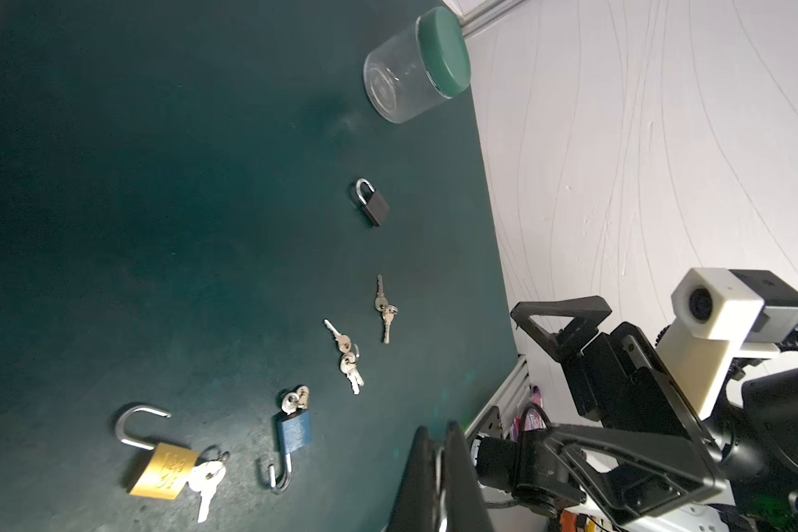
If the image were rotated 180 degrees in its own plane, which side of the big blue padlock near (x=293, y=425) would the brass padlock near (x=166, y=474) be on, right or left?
right
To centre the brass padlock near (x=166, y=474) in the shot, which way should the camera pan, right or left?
left
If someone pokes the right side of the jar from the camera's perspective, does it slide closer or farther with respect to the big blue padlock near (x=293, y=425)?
closer
